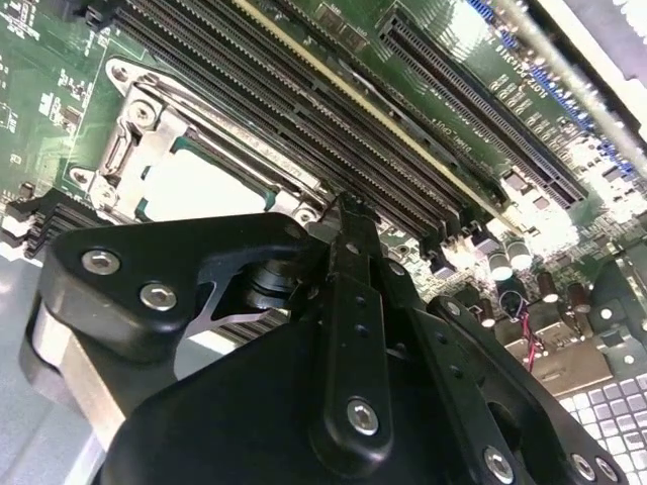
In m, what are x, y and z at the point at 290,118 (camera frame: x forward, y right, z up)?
(0.136, -0.011, 0.041)

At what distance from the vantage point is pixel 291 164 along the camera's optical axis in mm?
149

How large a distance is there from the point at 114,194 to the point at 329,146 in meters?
0.091

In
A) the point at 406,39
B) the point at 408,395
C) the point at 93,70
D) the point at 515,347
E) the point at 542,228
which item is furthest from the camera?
the point at 515,347

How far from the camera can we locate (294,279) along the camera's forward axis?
115 mm

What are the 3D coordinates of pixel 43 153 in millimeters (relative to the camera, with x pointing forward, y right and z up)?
(161, -113, 36)

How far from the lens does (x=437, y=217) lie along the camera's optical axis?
15.6 centimetres

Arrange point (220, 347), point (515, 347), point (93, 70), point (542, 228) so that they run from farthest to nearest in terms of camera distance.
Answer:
1. point (220, 347)
2. point (515, 347)
3. point (542, 228)
4. point (93, 70)

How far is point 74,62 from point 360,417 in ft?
0.474

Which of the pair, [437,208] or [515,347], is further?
[515,347]

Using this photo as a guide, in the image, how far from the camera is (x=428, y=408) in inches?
3.02

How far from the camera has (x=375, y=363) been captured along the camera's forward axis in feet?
0.244

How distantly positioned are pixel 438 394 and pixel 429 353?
0.036 feet

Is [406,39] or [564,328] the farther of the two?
[564,328]

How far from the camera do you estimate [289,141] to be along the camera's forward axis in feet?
0.469

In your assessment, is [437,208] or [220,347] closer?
[437,208]

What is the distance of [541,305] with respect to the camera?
0.179 meters

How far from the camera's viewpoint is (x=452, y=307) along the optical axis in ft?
0.380

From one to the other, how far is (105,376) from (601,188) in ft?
0.526

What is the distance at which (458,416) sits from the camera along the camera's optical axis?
0.070 m

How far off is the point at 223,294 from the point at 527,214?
11.7 centimetres

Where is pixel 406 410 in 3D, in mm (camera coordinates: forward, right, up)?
(75, 16, -32)

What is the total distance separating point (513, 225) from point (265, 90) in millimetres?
96
